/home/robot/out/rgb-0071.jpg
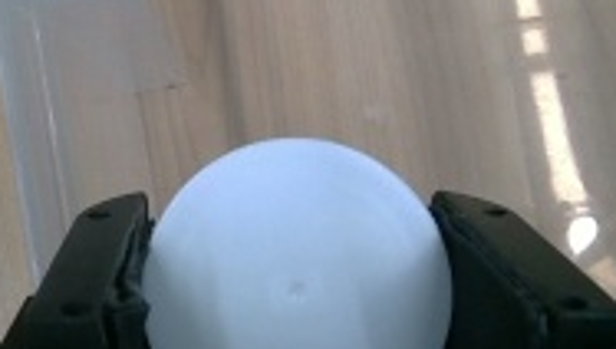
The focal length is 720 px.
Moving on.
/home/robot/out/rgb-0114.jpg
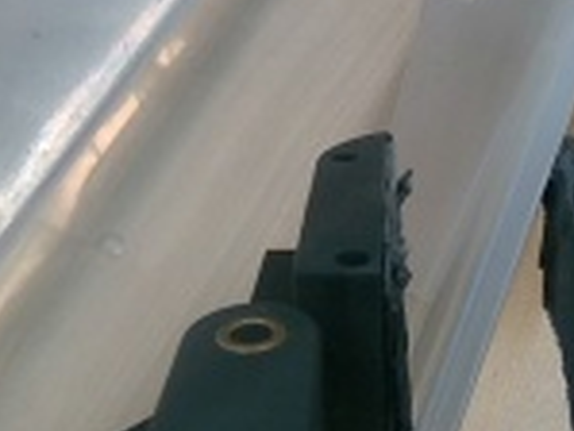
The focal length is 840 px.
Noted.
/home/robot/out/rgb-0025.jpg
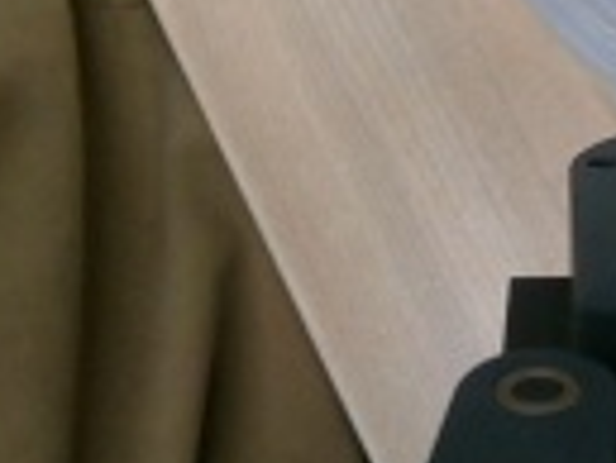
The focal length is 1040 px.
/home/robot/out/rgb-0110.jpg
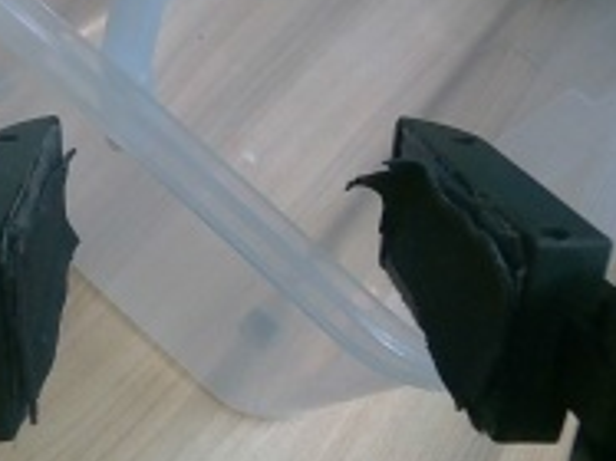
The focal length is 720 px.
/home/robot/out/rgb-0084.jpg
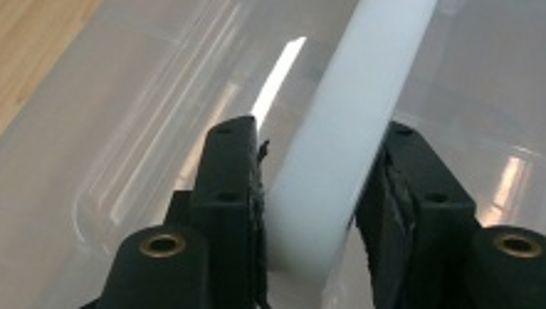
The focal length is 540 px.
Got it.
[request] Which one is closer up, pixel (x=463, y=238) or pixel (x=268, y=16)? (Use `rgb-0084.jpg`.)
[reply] Looks like pixel (x=463, y=238).
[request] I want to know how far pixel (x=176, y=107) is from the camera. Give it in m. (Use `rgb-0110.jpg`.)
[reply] Depth: 0.254 meters.
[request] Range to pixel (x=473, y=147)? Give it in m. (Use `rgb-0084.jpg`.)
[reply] Maybe 0.336 meters.
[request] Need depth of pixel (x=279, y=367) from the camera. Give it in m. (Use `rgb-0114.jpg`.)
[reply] That's 0.073 meters.
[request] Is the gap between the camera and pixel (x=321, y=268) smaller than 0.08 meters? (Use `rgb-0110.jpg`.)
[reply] no
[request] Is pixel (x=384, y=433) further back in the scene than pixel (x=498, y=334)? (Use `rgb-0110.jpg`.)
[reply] yes
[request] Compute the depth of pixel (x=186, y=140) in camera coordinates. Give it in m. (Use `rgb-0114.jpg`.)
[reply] 0.210 meters from the camera.
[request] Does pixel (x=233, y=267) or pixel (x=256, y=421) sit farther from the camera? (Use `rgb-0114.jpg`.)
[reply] Farther: pixel (x=233, y=267)
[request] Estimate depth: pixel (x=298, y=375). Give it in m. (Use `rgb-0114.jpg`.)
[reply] That's 0.072 meters.
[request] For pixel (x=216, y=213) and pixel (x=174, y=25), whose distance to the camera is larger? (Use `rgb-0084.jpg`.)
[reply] Pixel (x=174, y=25) is more distant.
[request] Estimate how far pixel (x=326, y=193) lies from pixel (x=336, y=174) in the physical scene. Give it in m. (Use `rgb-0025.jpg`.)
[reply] Around 0.005 meters, point to point.
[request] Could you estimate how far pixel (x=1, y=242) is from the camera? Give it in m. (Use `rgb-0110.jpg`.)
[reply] The camera is 0.073 meters from pixel (x=1, y=242).
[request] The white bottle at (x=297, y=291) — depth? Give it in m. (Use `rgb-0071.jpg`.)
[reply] I'd say 0.078 meters.
